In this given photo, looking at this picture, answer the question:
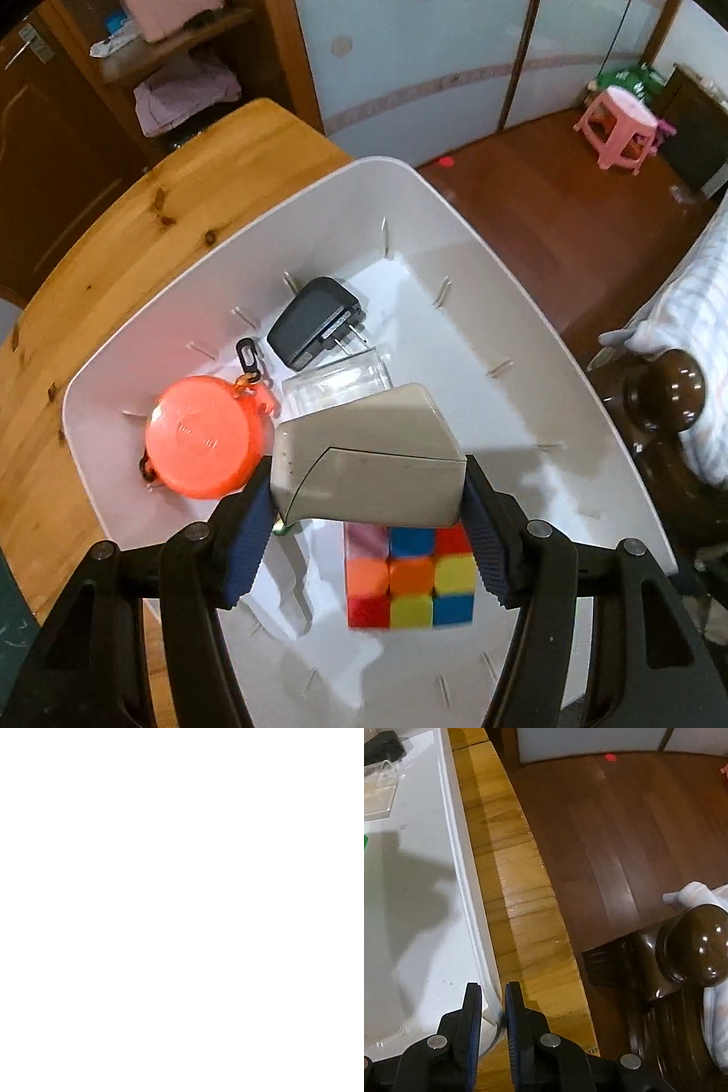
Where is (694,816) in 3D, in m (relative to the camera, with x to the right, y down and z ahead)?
(0.696, -0.418, 0.996)

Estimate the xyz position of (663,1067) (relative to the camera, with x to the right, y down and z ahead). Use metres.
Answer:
(0.259, 0.309, 0.425)

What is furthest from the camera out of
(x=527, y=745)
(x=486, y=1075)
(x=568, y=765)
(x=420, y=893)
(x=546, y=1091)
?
(x=568, y=765)

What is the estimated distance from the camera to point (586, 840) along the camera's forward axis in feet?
3.014

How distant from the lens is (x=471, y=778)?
19.8cm

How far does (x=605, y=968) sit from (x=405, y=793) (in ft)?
1.759

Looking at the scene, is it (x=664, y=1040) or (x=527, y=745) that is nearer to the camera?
(x=664, y=1040)

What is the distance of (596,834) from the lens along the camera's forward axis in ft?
3.044

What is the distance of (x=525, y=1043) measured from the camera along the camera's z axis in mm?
77

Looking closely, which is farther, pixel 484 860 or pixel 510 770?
pixel 510 770

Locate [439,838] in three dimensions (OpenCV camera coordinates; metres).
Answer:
(-0.080, -0.057, 0.184)

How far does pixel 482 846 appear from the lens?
0.183m

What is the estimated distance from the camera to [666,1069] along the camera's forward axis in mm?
411

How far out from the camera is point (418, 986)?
0.160 metres

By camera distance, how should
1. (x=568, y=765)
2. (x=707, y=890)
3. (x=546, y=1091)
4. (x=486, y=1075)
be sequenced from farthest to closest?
(x=568, y=765) → (x=707, y=890) → (x=486, y=1075) → (x=546, y=1091)

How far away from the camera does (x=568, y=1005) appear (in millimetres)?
164

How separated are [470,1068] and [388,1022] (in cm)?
12.8

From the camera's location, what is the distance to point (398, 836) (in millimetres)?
183

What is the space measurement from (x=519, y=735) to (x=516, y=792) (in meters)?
0.235

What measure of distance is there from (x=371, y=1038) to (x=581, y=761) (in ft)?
3.890

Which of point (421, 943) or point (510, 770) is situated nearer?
point (421, 943)

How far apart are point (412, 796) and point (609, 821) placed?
86.9 centimetres

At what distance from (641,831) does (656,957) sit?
28.39 inches
